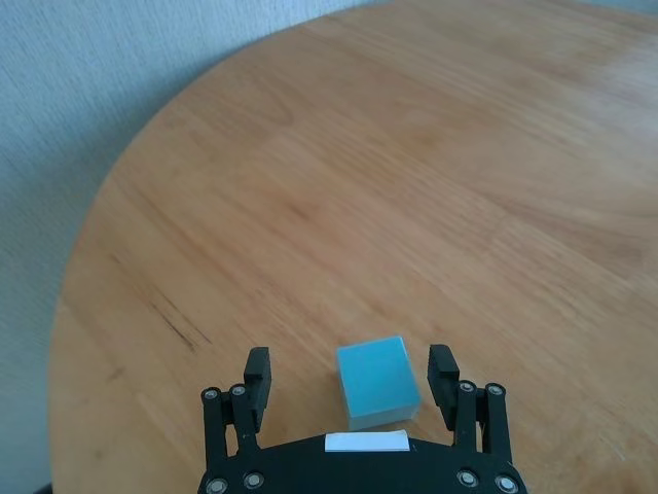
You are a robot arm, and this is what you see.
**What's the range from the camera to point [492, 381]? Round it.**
Approx. 8in.

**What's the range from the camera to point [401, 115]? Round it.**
Approx. 12in.

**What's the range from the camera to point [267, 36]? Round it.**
Approx. 15in.

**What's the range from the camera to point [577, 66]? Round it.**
Approx. 13in.

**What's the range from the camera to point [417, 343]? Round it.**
Approx. 8in.

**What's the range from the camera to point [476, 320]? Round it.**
Approx. 9in.

